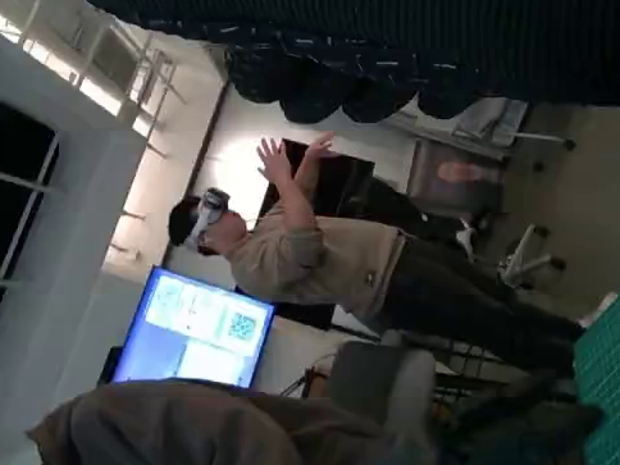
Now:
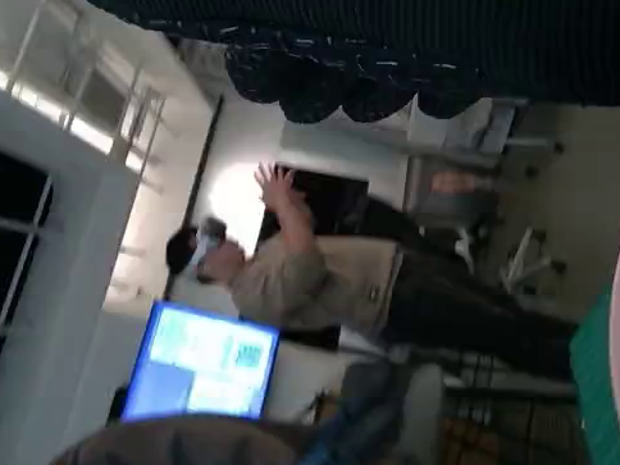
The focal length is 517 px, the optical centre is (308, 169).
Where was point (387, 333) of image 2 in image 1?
[382, 318]
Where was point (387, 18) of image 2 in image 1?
on the gripper
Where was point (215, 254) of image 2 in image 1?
[216, 225]
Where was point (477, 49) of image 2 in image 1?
on the gripper
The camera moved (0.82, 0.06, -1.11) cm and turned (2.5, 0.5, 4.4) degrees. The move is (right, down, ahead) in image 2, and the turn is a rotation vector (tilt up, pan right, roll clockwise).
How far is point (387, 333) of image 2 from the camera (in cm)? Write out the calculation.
Match in image 1: (382, 318)
Lens distortion: small
Corrected for the turn = (382, 318) rotated by (-2.5, -0.5, -4.4) degrees = (391, 336)
Parallax in x = 391 − 387 = 4 px, too small to triangulate
Estimated depth ≈ 145.1 cm
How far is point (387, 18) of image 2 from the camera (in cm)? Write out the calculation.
Match in image 1: it moves with the camera, so can't triangulate
Estimated depth ≈ 7.0 cm
